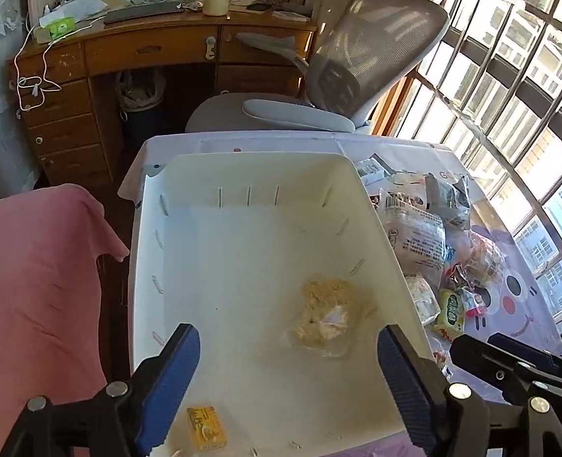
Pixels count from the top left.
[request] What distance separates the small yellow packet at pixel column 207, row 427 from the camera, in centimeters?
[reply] approx. 22.3 centimeters
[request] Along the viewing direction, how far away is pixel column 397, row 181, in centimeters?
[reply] approx. 51.0 centimeters
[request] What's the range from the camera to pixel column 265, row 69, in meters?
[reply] approx. 1.038 meters
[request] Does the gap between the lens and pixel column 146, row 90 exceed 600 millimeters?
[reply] yes
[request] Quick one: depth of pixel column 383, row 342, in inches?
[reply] approx. 4.3 inches
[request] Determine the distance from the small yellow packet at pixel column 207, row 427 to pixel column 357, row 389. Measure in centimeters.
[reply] approx. 15.9 centimeters
